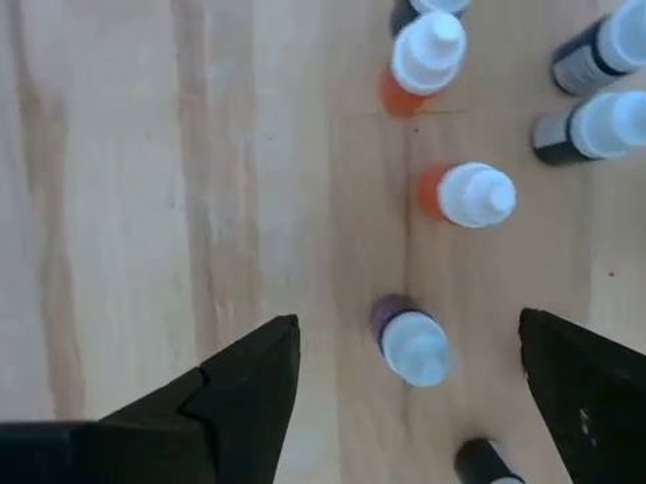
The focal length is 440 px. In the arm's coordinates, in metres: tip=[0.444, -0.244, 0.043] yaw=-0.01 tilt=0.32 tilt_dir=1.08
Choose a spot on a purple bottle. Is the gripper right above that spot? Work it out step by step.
Purple bottle: pixel (412, 342)
Spot straight below the gripper: (393, 308)
Offset right in the image ≈ 0.002 m
Offset up in the image ≈ -0.006 m
Image right, in the arm's axes = (cos(yaw), sin(yaw)) = (cos(-0.01), sin(-0.01)) = (1.000, -0.010)
Image up, in the arm's axes = (-sin(yaw), cos(yaw)) = (0.010, 1.000)
Move = offset right × image right + offset up × image up = 0.002 × (1.000, -0.010) + (-0.006) × (0.010, 1.000) = (0.002, -0.006) m
Goal = tip + move = (0.444, -0.244) + (0.002, -0.006) = (0.446, -0.250) m
Length of the move = √(0.002² + (-0.006)²) = 0.006 m
Lined up (within 0.02 m)? 0.006 < 0.02, so yes
